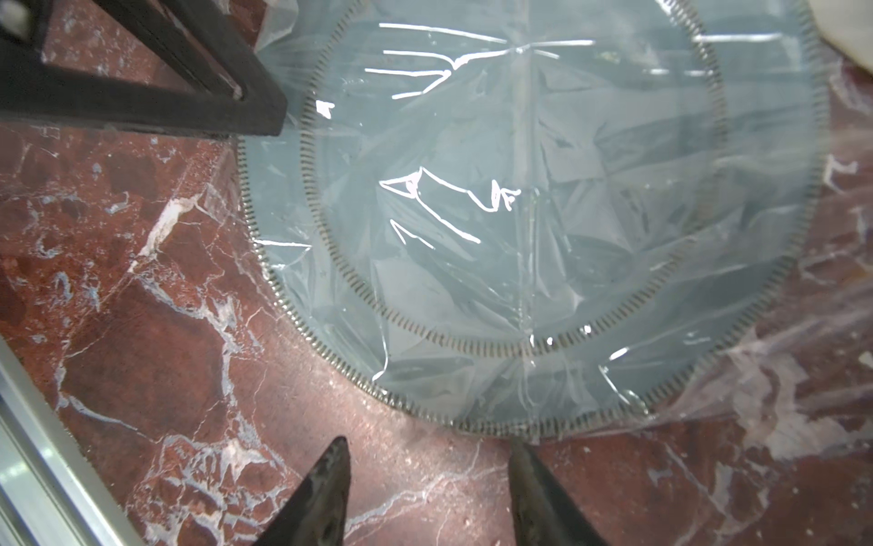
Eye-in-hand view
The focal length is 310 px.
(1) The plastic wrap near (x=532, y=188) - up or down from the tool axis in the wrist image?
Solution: up
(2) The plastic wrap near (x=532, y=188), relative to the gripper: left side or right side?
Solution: right
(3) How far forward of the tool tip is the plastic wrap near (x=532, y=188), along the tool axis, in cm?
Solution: 6.0
